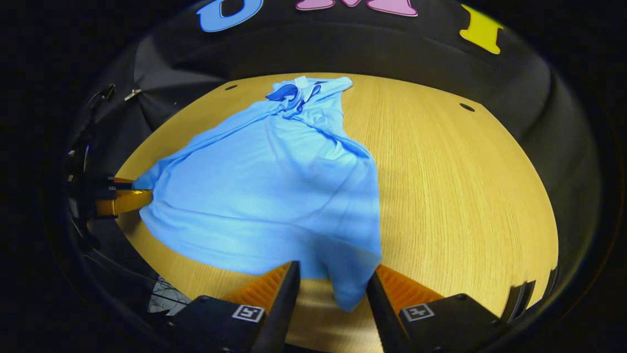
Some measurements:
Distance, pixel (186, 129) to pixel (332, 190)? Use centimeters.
41.2
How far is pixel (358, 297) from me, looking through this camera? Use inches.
4.0
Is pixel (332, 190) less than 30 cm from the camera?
yes
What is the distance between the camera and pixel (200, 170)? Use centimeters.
22.3
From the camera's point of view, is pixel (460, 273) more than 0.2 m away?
no
